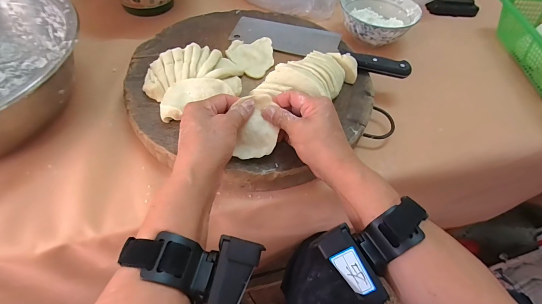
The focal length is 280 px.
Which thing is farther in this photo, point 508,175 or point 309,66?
point 508,175

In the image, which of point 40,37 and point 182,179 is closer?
point 182,179

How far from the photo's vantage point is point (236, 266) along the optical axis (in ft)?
0.758

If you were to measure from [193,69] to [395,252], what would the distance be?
1.039ft

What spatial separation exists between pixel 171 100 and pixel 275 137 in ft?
0.453

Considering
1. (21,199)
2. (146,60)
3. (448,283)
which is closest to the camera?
(448,283)

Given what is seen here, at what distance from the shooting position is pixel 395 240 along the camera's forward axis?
24.2 cm

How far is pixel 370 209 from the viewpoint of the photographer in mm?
266

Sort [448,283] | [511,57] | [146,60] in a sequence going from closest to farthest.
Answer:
[448,283], [146,60], [511,57]

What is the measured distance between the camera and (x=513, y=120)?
1.622 feet

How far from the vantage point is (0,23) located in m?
0.439

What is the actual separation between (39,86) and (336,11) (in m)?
0.529

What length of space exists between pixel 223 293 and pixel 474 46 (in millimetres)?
657

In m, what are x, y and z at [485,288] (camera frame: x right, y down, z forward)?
(0.170, 0.109, 0.221)

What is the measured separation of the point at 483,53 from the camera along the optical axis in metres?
0.550

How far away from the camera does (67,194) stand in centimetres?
32.9

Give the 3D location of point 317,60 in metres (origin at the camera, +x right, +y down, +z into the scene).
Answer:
(0.065, -0.129, 0.391)

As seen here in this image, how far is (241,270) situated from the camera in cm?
23.1

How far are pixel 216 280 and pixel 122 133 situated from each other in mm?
259

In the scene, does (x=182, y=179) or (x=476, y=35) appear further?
(x=476, y=35)

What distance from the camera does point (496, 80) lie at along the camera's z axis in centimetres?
50.1

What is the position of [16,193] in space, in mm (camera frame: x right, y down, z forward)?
(-298, 49, 327)

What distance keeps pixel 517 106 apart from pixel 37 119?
72.8cm
